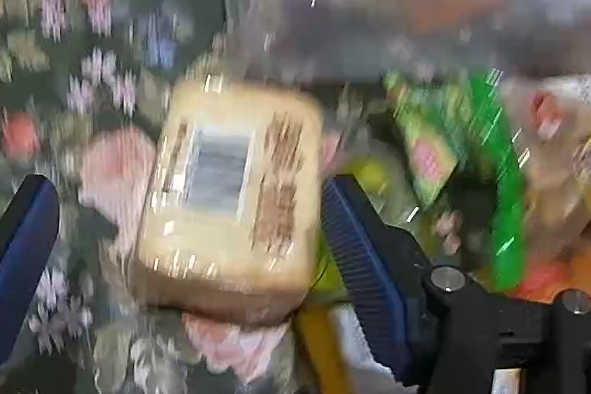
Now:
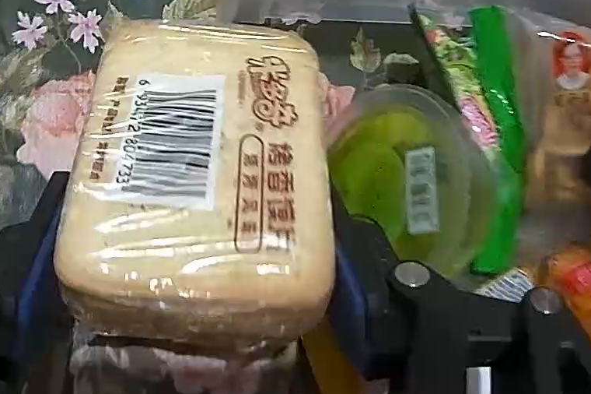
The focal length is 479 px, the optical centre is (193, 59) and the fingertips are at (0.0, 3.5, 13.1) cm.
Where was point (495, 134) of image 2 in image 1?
[438, 174]
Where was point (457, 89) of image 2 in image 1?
[410, 138]
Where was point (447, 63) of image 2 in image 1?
[405, 116]
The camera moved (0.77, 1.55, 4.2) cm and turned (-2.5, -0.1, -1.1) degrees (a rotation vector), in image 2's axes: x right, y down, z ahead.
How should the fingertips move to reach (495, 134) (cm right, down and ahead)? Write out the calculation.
In image 1: (438, 174)
Lens distortion: too large to triangulate
Estimated depth ~ 11.6 cm
Right of the camera ~ 8.7 cm
Down from the camera ~ 2.1 cm
Offset = (right, down, depth) - fingertips = (8.7, 2.1, 11.6) - (0.0, 3.5, 13.1) = (8.7, -1.4, -1.5) cm
Is that point where the fingertips would close? no
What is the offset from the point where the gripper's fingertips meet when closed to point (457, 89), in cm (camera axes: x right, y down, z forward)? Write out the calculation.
In image 1: (410, 138)
Lens distortion: too large to triangulate
Estimated depth ~ 12.4 cm
Right of the camera ~ 7.7 cm
Down from the camera ~ 0.9 cm
Offset = (right, down, depth) - fingertips = (7.7, 0.9, 12.4) - (0.0, 3.5, 13.1) = (7.7, -2.6, -0.7) cm
Is that point where the fingertips would close? no
